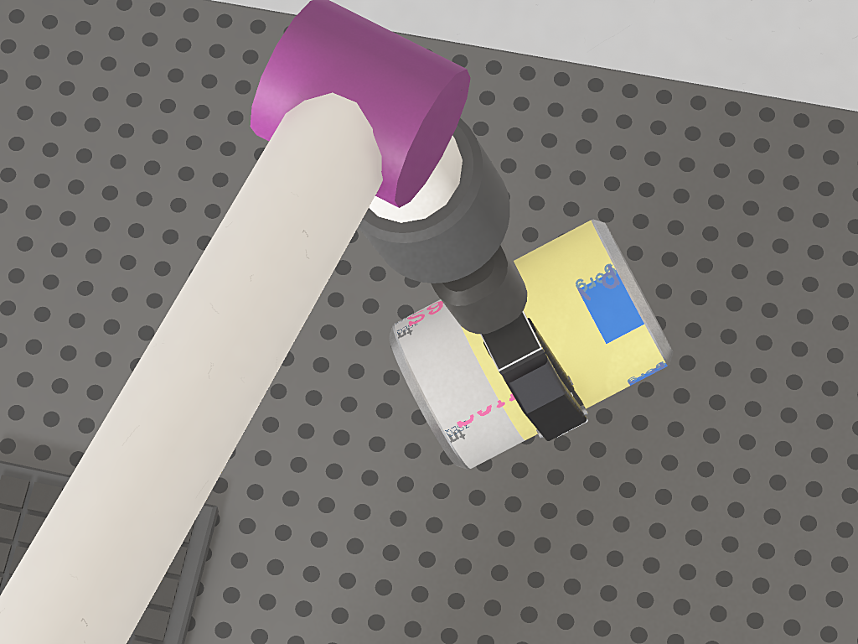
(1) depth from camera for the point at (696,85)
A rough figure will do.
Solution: 181 cm
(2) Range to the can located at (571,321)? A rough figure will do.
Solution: 135 cm
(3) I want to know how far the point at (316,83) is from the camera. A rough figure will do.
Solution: 109 cm
